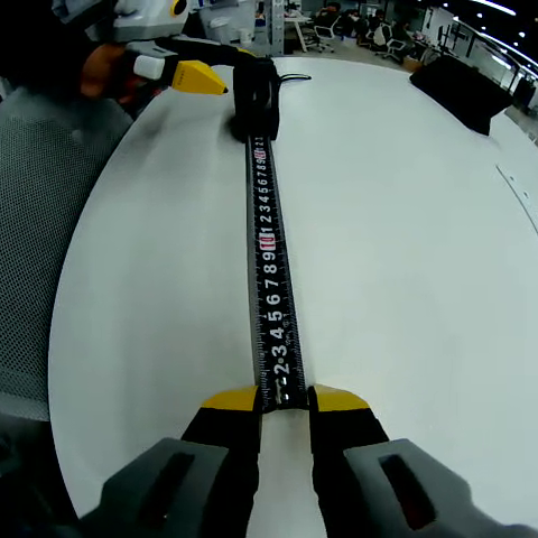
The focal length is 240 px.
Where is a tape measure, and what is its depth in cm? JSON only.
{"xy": [275, 335], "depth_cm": 12.7}
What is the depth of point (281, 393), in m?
0.112
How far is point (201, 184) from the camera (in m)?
0.198
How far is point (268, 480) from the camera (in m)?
0.103
